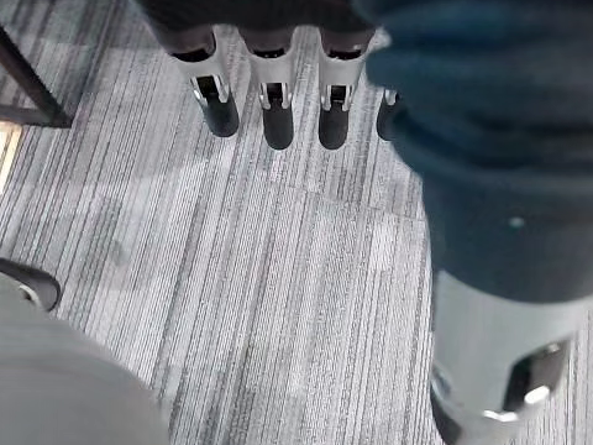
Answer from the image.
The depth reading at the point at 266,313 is 23.6 inches.
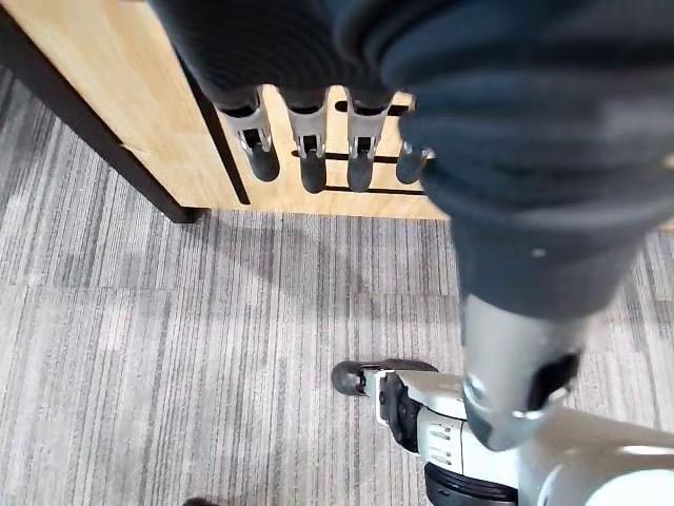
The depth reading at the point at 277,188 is 18.9 inches.
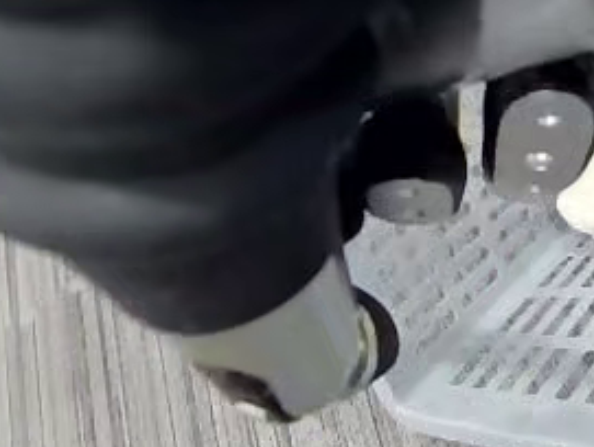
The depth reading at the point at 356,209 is 4.4 inches.
